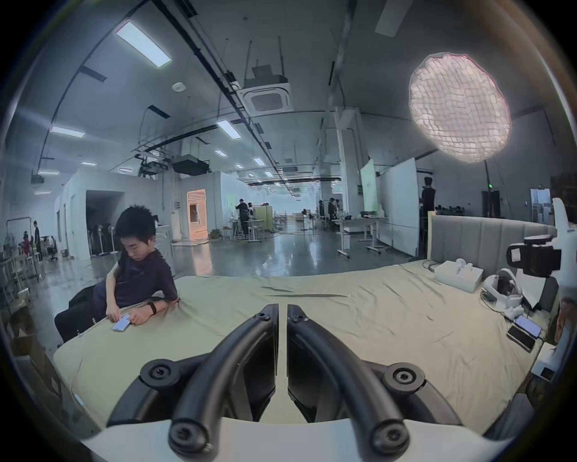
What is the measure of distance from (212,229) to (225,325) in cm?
710.1

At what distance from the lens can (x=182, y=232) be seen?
6.798 meters

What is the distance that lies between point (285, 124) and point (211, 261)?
5891 millimetres

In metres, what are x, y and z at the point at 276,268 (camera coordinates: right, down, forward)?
(-0.219, 0.638, 2.922)

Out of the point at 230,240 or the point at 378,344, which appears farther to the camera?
the point at 230,240

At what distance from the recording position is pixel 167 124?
155.84 inches

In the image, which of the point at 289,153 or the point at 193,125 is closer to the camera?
the point at 193,125

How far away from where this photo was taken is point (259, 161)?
23.936 feet

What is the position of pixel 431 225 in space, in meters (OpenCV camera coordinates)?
(1.132, -0.053, 1.041)

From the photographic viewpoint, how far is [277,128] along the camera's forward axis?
6.284 meters

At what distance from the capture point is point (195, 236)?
693.5cm

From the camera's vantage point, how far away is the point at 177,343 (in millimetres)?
422

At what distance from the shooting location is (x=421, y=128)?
93.0 cm

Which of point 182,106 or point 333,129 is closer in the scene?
point 182,106

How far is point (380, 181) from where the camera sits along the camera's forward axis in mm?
3807

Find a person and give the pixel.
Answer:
[139, 275]

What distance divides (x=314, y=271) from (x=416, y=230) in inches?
76.62

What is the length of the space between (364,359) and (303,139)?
7.888 meters
